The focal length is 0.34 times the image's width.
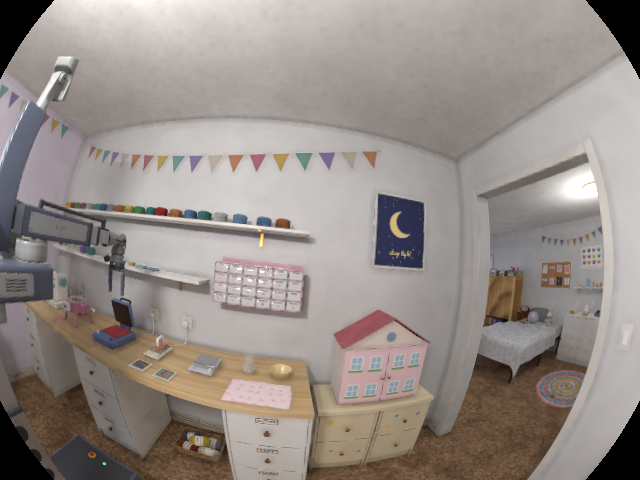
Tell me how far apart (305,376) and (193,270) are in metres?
0.94

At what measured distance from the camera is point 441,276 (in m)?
1.44

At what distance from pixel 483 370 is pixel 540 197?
100.36 inches

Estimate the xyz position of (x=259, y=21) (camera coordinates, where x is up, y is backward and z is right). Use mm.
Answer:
(971, -577, -269)

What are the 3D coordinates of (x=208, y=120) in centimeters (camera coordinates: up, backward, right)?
(91.8, -132.8, -85.7)

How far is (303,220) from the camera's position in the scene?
1344mm

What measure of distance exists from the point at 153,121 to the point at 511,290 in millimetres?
6001

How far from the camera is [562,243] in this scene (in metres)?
2.18

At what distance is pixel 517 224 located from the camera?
9.712 feet

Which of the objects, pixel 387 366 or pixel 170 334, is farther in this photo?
pixel 170 334

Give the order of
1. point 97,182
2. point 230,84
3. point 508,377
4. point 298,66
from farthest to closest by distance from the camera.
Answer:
1. point 508,377
2. point 97,182
3. point 230,84
4. point 298,66

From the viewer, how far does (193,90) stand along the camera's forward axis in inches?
39.26

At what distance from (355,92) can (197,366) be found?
1.76 m

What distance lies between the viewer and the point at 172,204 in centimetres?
123.6

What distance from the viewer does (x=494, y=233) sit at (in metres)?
3.98

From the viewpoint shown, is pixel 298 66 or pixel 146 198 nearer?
pixel 298 66

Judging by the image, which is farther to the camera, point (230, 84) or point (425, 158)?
point (425, 158)

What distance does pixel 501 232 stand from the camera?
148.49 inches

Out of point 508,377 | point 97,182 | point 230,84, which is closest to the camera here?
point 230,84

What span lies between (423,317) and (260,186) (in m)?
1.46

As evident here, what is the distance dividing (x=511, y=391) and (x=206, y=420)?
3241 millimetres

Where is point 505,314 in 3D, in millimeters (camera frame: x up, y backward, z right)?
(-1549, -3123, 3858)

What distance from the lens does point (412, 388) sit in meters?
1.05
